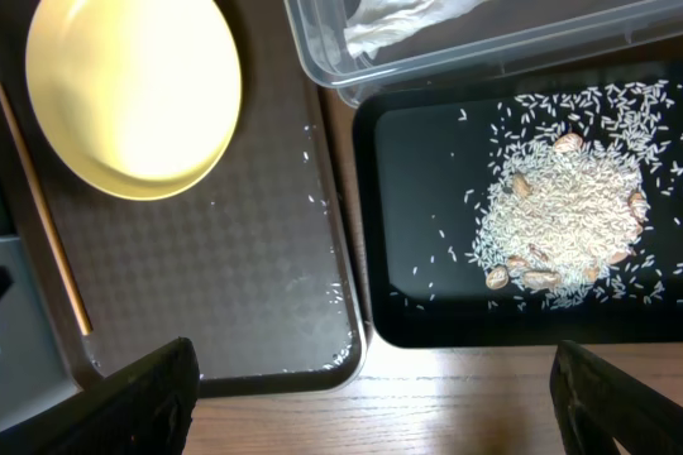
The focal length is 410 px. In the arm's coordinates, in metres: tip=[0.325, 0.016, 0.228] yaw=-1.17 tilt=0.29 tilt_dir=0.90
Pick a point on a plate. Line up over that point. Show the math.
Plate: at (133, 67)
Spot straight below the gripper: (413, 218)
Gap right in the picture ≈ -0.232 m
Gap up in the picture ≈ 0.119 m
Picture right, in the arm's axes = (cos(yaw), sin(yaw)) = (cos(-1.17), sin(-1.17)) = (0.390, -0.921)
Picture up, in the arm's axes = (-sin(yaw), cos(yaw)) = (0.921, 0.390)
Move = gap right × picture right + gap up × picture up = -0.232 × (0.390, -0.921) + 0.119 × (0.921, 0.390) = (0.019, 0.260) m
New position = tip + move = (0.325, 0.016) + (0.019, 0.260) = (0.344, 0.276) m
Length of the move = √(0.019² + 0.260²) = 0.261 m
Lined up to begin with (within 0.02 m)? 0.261 ≥ 0.02, so no
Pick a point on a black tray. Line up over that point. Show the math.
Black tray: at (414, 185)
Spot straight below the gripper: (413, 218)
Gap right in the picture ≈ -0.001 m
Gap up in the picture ≈ 0.026 m
Picture right, in the arm's axes = (cos(yaw), sin(yaw)) = (cos(-1.17), sin(-1.17)) = (0.390, -0.921)
Picture up, in the arm's axes = (-sin(yaw), cos(yaw)) = (0.921, 0.390)
Move = gap right × picture right + gap up × picture up = -0.001 × (0.390, -0.921) + 0.026 × (0.921, 0.390) = (0.024, 0.011) m
New position = tip + move = (0.325, 0.016) + (0.024, 0.011) = (0.349, 0.027) m
Length of the move = √(0.024² + 0.011²) = 0.026 m
Lined up to begin with (within 0.02 m)? 0.026 ≥ 0.02, so no
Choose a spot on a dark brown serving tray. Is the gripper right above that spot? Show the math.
Dark brown serving tray: at (214, 266)
Spot straight below the gripper: (413, 218)
Gap right in the picture ≈ -0.175 m
Gap up in the picture ≈ -0.049 m
Picture right, in the arm's axes = (cos(yaw), sin(yaw)) = (cos(-1.17), sin(-1.17)) = (0.390, -0.921)
Picture up, in the arm's axes = (-sin(yaw), cos(yaw)) = (0.921, 0.390)
Move = gap right × picture right + gap up × picture up = -0.175 × (0.390, -0.921) + (-0.049) × (0.921, 0.390) = (-0.113, 0.142) m
New position = tip + move = (0.325, 0.016) + (-0.113, 0.142) = (0.212, 0.158) m
Length of the move = √((-0.113)² + 0.142²) = 0.181 m
Lined up (within 0.02 m)? 0.181 ≥ 0.02, so no
